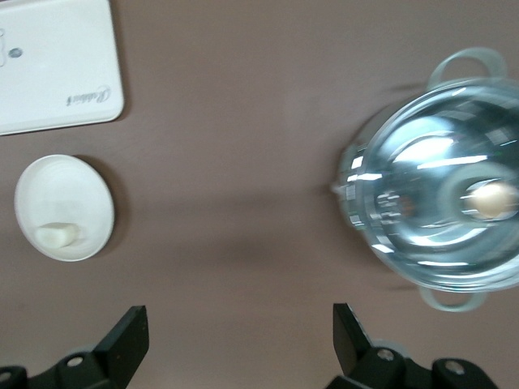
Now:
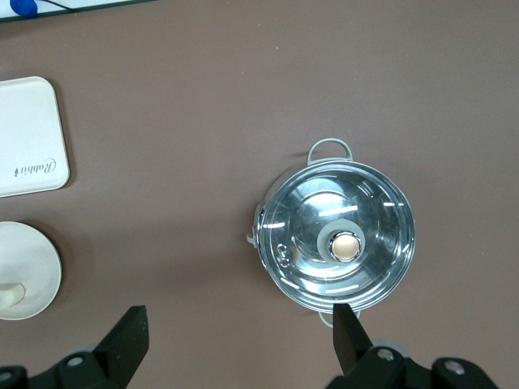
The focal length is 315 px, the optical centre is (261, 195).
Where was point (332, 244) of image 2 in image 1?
[465, 197]
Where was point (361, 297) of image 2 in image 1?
[487, 274]
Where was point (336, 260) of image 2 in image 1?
[468, 219]
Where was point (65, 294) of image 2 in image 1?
[117, 238]
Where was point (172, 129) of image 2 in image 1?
[243, 50]
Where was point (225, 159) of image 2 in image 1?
[306, 90]
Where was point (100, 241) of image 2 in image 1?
[155, 183]
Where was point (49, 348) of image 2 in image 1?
[101, 295]
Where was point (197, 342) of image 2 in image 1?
[258, 307]
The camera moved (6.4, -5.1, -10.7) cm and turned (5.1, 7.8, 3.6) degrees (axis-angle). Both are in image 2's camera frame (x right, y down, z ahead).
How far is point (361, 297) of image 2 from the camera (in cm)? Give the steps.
Same point in image 1: (487, 274)
Lens distortion: small
With the camera's turn undone = (487, 274) rotated by (-5.1, -7.8, -3.6) degrees = (437, 284)
Shift in x = 437 - 361 = 76 px
Pixels from centre = 437 - 261 = 176 px
Depth = (focal length * move right - pixels from centre * move ahead) / shift = (315 * 6.4 - 176 * (-10.7)) / 76 = (2016 - (-1883.2)) / 76 = 3899.2 / 76 = 51.3 cm
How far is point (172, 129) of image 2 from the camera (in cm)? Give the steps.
Same point in image 1: (243, 50)
Lens distortion: small
With the camera's turn undone = (243, 50) rotated by (-5.1, -7.8, -3.6) degrees = (193, 83)
Shift in y = 83 - 129 = -46 px
Pixels from centre = 83 - 195 = -112 px
Depth = (focal length * move down - pixels from centre * move ahead) / shift = (315 * (-5.1) - (-112) * (-10.7)) / (-46) = (-1606.5 - 1198.4) / (-46) = -2804.9 / (-46) = 61.0 cm
